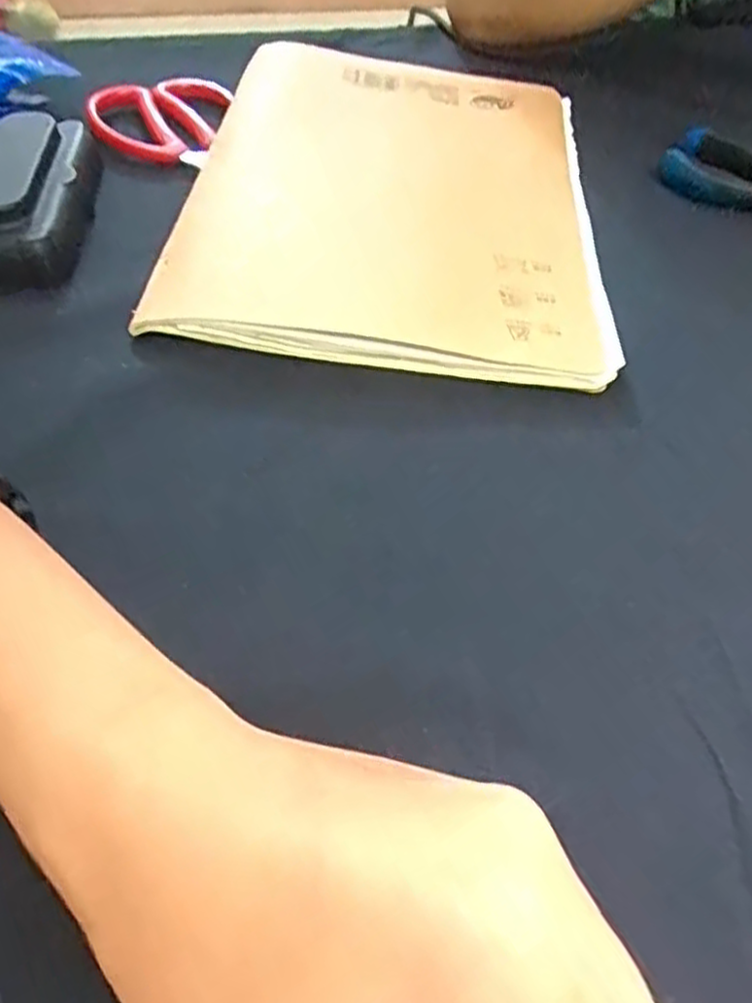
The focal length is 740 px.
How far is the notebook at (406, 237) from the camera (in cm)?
35.4
